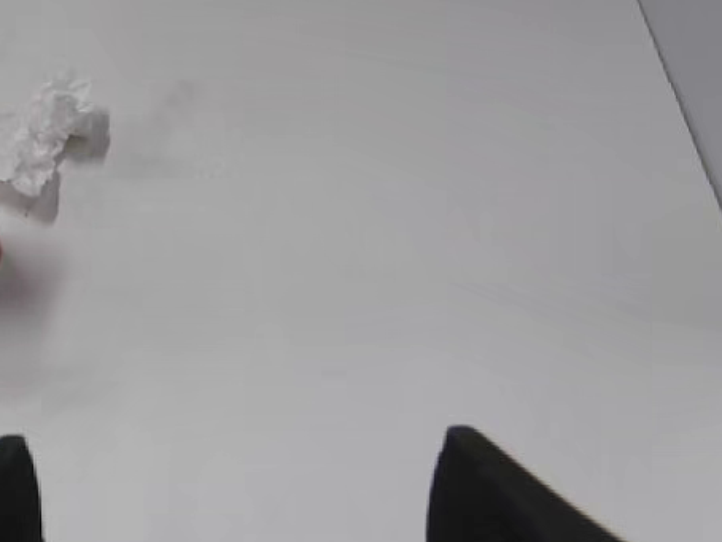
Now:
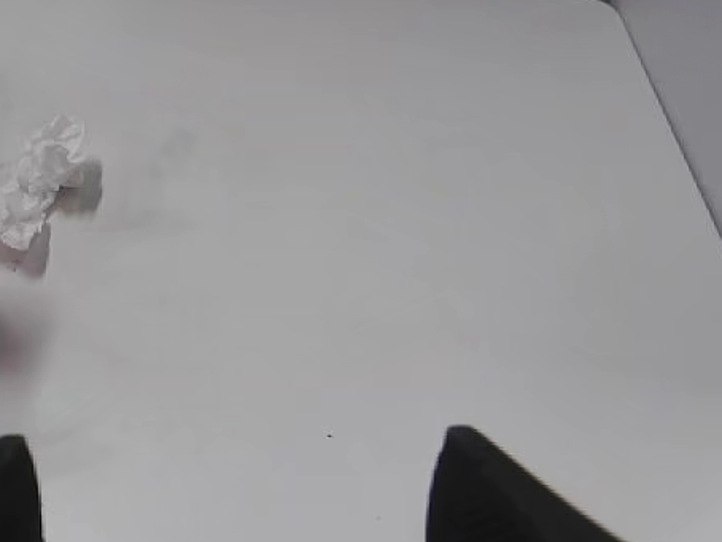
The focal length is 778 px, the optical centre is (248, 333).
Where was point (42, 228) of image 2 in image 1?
[52, 175]
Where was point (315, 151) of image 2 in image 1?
[318, 103]
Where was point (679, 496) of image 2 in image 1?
[652, 438]
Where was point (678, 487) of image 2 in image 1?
[652, 429]
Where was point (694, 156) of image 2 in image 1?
[690, 112]
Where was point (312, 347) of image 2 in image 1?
[310, 294]
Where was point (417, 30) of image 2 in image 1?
out of view
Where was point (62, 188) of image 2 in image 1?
[71, 137]
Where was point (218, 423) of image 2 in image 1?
[220, 365]
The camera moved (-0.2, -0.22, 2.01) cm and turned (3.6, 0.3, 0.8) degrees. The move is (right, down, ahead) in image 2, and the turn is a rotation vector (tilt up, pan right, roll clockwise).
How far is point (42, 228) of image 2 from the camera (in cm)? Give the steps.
In image 1: (52, 175)
Lens distortion: small
With the camera's turn undone = (52, 175) rotated by (-3.6, -0.3, -0.8) degrees = (48, 228)
Shift in x = 48 - 42 = 6 px, too small to triangulate
Estimated depth ≈ 44.5 cm
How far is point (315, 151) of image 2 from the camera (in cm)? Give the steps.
In image 1: (318, 103)
Lens distortion: small
With the camera's turn undone = (318, 103) rotated by (-3.6, -0.3, -0.8) degrees = (310, 154)
Shift in x = 310 - 315 = -5 px, too small to triangulate
Estimated depth ≈ 50.5 cm
